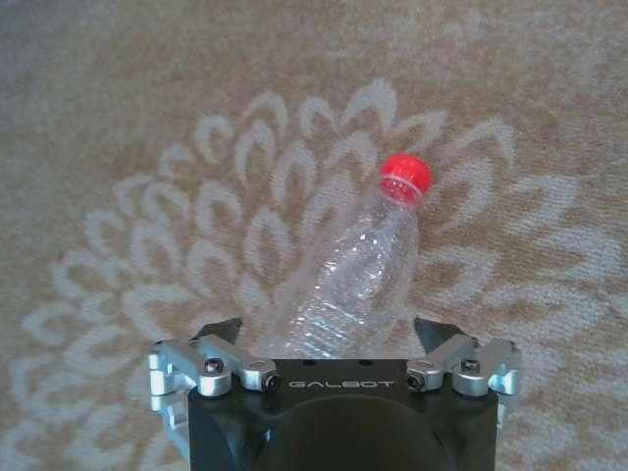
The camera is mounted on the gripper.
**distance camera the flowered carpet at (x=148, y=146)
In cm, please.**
~36.0 cm

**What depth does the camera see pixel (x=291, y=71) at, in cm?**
~35.0 cm

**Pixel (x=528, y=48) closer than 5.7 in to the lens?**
nope

